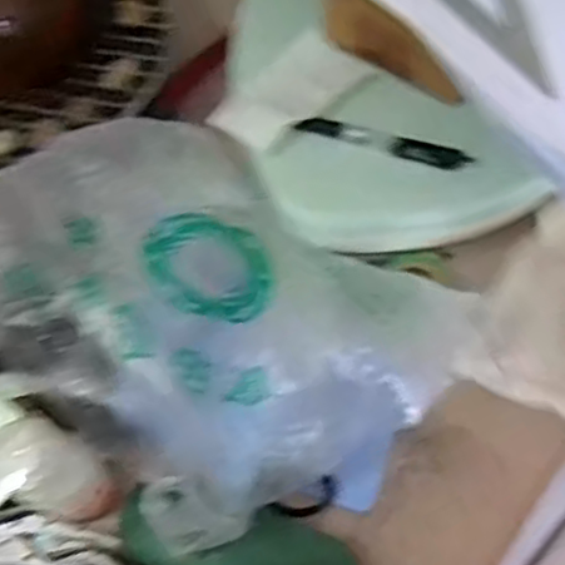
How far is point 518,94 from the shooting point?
0.509 metres

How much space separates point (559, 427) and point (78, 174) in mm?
367

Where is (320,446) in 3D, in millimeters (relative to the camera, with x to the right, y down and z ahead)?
(24, 102, 519)

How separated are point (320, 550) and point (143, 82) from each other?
0.343 meters

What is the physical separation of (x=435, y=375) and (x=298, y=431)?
0.099 meters

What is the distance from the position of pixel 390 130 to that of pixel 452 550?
297 mm

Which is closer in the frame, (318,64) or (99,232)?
(99,232)

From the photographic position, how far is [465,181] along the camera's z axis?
56.8 centimetres

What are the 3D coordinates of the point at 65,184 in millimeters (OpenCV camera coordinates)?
(-121, -55, 486)

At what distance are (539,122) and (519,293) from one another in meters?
0.154

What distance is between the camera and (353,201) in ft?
1.887

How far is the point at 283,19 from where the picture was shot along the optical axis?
61.1 cm

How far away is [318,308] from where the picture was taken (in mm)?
528

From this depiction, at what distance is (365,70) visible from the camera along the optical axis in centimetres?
59.4

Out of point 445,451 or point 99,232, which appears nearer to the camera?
point 99,232

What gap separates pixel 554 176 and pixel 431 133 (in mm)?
97

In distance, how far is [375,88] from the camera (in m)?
0.587

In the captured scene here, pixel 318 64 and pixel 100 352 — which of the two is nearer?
pixel 100 352

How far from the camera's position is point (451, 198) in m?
0.571

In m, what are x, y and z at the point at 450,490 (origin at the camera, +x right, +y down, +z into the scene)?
(0.120, 0.149, 0.591)

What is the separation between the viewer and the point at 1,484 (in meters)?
0.576
